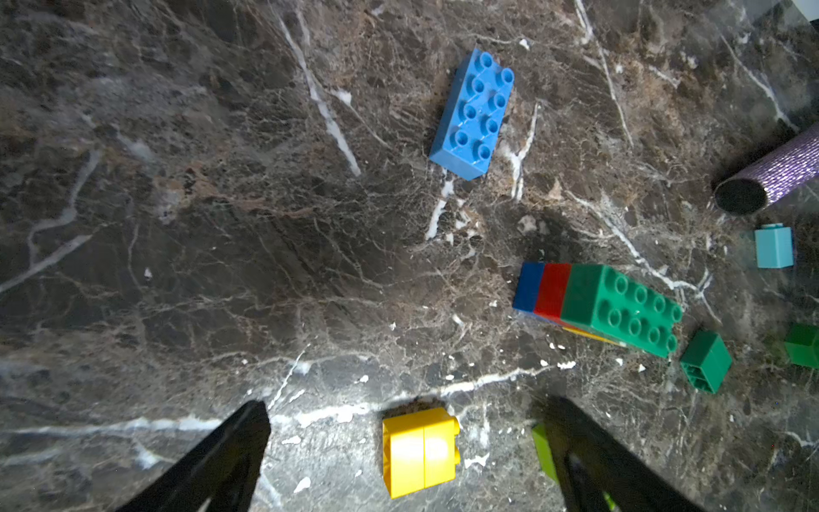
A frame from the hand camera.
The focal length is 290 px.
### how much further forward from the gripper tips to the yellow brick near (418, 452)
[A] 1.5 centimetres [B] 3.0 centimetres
[B] 3.0 centimetres

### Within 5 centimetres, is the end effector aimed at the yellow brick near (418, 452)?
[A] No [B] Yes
[A] No

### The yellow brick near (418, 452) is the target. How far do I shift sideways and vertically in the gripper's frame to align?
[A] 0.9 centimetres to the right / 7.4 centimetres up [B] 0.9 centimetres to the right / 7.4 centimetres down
[B] 0.9 centimetres to the right / 7.4 centimetres down

